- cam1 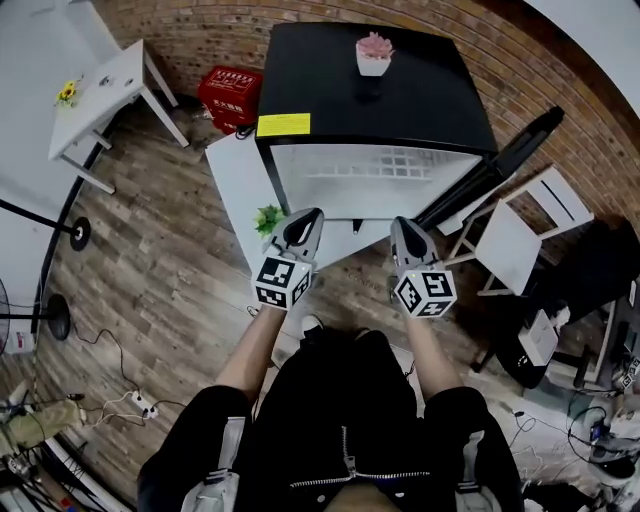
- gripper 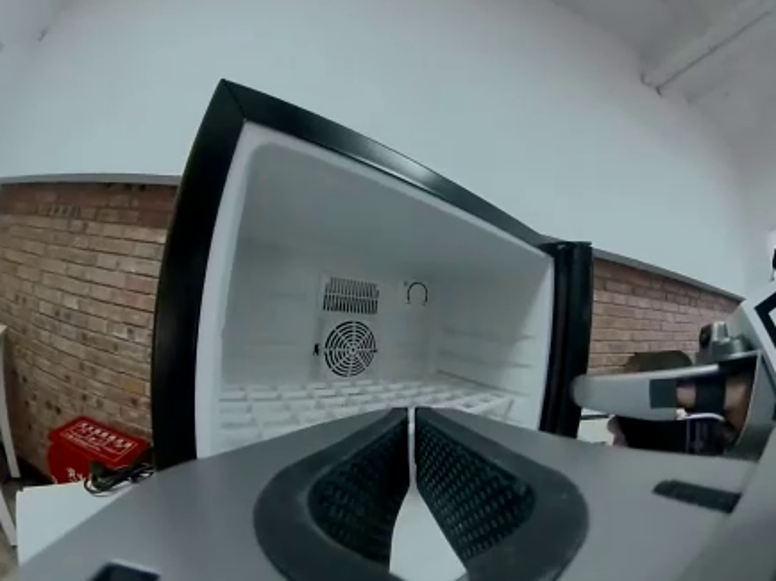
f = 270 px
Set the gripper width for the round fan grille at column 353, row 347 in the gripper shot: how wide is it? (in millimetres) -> 79 millimetres
